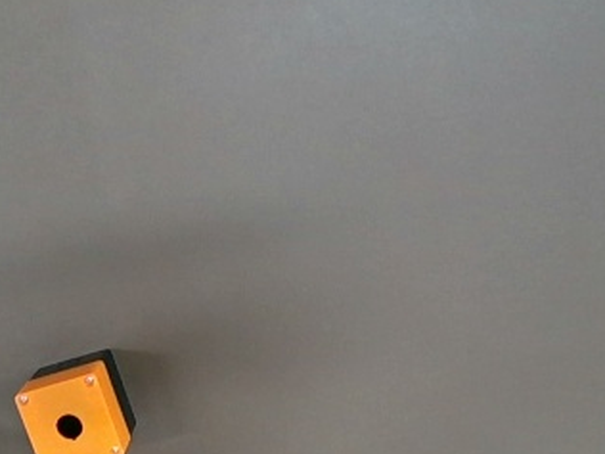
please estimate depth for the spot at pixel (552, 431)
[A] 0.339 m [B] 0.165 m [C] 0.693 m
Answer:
C
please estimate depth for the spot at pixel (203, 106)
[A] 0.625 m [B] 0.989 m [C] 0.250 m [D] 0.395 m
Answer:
A
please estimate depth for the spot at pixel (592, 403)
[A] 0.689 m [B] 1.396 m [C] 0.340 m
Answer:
A
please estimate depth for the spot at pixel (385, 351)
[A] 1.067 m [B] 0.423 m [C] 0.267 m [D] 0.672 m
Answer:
D
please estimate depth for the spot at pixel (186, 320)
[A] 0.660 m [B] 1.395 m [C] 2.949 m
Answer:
A
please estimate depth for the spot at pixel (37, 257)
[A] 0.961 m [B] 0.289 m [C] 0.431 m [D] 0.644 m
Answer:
D
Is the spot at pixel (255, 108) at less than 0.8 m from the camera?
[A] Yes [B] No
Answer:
A
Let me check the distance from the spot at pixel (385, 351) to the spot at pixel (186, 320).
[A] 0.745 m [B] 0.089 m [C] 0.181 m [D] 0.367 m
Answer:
C
